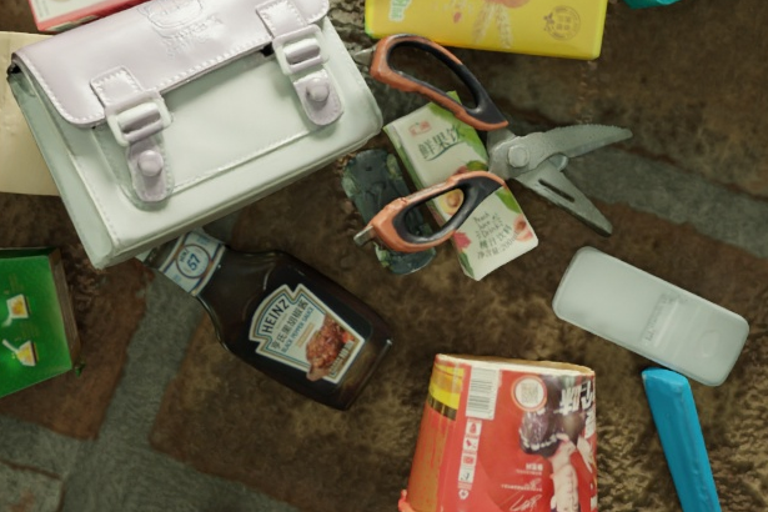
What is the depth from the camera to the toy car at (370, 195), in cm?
80.1
